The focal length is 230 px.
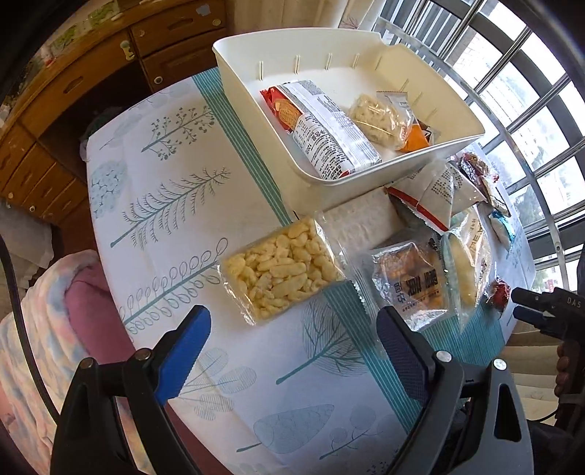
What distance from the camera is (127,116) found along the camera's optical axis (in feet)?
0.777

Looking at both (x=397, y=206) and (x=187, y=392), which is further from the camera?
(x=397, y=206)

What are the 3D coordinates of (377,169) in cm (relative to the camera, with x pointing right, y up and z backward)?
(6.4, 5.9, -15.2)

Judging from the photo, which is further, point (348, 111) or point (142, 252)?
point (348, 111)

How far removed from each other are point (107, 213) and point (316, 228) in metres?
0.246

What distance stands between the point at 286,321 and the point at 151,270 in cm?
14.6

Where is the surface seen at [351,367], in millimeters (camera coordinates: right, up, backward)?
(61, -122, -199)

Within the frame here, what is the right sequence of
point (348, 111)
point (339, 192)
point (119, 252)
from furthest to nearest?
1. point (348, 111)
2. point (119, 252)
3. point (339, 192)

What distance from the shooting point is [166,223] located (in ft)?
0.690

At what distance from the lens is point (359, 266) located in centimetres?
19.2

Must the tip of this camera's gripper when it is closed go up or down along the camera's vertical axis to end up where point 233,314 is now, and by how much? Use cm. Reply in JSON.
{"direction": "down", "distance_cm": 2.7}

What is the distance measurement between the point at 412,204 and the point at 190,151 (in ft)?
0.856

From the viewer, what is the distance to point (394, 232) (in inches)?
8.86

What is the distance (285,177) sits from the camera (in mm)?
179

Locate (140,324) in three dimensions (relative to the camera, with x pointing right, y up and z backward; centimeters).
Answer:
(-15.5, -7.9, -18.4)

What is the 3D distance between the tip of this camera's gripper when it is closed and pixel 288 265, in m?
0.050

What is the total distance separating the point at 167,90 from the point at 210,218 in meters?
0.255

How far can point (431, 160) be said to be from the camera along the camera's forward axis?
20.3 centimetres

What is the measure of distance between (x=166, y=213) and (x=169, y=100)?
196mm

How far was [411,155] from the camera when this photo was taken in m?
0.160

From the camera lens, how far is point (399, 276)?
0.607 ft

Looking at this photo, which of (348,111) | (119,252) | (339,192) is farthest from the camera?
(348,111)

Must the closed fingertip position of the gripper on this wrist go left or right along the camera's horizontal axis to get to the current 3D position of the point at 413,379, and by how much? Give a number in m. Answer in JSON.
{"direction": "right", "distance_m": 0.048}

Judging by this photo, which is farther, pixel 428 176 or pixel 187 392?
pixel 428 176

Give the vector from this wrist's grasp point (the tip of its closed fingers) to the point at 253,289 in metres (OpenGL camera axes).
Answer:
(-0.029, 0.002, -0.043)

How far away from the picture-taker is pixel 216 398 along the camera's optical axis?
0.583 feet

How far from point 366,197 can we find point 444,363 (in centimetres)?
19.2
